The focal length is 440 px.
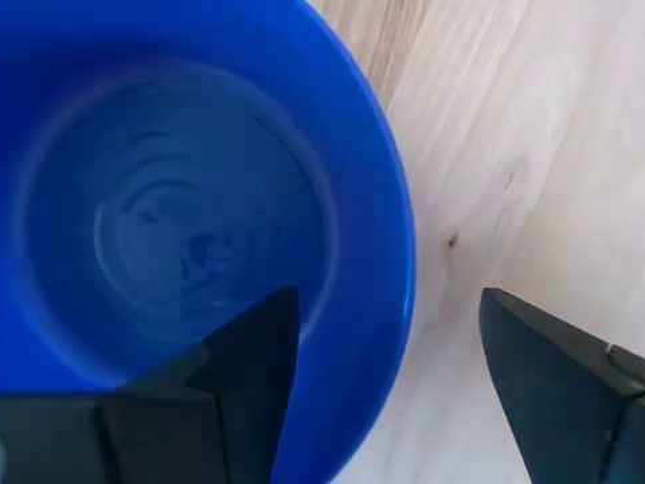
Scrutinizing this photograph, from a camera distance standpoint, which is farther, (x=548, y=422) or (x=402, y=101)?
(x=402, y=101)

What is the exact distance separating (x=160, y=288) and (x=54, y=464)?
90 mm

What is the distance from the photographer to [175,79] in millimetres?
116

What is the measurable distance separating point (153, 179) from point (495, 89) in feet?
0.306

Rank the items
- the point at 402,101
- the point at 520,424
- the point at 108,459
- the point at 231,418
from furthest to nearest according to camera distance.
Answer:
the point at 402,101, the point at 520,424, the point at 231,418, the point at 108,459

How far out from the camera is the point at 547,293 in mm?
109

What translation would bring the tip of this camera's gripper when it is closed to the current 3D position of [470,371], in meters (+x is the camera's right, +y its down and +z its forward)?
(0.021, 0.015, 0.004)

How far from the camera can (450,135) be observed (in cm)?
11.1

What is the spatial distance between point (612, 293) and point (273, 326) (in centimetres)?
8.7

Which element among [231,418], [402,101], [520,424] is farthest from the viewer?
[402,101]

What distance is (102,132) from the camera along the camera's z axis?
0.398ft

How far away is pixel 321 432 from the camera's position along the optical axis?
0.304ft

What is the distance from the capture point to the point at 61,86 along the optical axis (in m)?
0.116

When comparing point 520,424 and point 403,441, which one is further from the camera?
point 403,441

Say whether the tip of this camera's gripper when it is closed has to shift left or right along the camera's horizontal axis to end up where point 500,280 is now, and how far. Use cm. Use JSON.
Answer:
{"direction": "right", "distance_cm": 2.8}

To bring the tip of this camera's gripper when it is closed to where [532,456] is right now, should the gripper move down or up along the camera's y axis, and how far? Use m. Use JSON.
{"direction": "down", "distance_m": 0.022}

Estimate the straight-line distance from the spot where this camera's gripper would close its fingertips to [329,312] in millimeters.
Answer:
16

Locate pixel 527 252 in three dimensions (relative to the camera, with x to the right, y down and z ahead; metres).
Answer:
(0.053, 0.003, 0.109)

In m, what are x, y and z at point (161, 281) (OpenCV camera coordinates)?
(-0.044, 0.011, 0.123)

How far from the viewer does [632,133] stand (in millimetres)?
105

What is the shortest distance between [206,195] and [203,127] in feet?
0.059

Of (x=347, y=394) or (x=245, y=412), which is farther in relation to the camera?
(x=347, y=394)

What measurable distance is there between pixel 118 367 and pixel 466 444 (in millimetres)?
98

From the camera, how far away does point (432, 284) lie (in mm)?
113

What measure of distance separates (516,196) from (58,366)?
0.431 ft

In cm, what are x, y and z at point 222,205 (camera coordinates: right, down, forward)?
(-2.7, -1.0, 11.9)

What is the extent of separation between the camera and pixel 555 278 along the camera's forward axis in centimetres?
10.9
